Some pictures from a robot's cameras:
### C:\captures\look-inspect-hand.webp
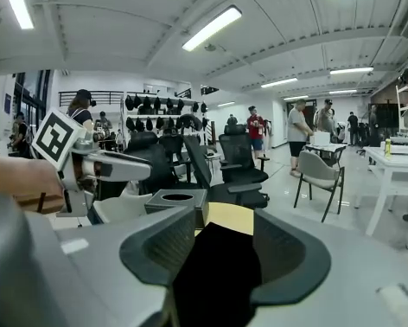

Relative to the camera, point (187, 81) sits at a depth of 3.34 metres.
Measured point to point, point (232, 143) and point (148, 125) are 1.72 metres apart.
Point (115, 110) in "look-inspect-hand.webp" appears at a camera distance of 6.40 metres.
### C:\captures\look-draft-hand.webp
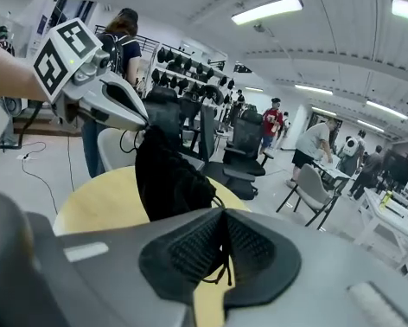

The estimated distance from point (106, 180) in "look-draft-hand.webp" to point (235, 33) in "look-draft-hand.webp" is 3.65 metres.
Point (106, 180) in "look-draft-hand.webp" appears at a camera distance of 0.43 metres.
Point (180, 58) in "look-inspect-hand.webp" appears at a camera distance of 2.58 metres.
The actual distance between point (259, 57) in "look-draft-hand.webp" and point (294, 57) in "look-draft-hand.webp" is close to 1.06 metres.
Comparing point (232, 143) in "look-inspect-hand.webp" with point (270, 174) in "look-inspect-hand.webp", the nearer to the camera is point (232, 143) in "look-inspect-hand.webp".
